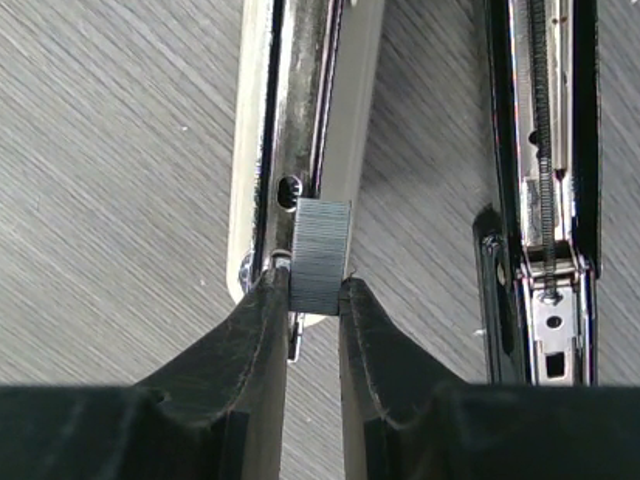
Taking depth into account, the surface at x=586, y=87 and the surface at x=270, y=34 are 6.9 centimetres apart.
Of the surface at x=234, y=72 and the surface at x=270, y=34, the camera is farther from the surface at x=234, y=72.
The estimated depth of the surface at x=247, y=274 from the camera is 16.1 centimetres.
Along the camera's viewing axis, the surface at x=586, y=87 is 12.9 centimetres out.
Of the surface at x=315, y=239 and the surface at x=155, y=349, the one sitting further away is the surface at x=155, y=349.
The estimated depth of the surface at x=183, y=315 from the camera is 20.6 centimetres.
